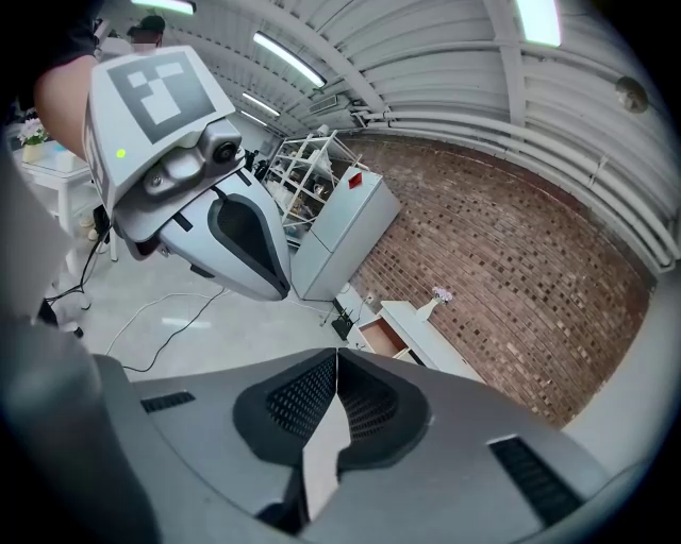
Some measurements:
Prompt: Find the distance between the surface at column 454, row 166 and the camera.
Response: 1.387m or so.

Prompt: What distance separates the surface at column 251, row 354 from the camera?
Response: Close to 0.960m.

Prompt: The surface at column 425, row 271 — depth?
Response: 1.490m.

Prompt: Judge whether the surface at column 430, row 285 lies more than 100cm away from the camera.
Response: yes

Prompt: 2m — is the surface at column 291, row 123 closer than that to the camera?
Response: no

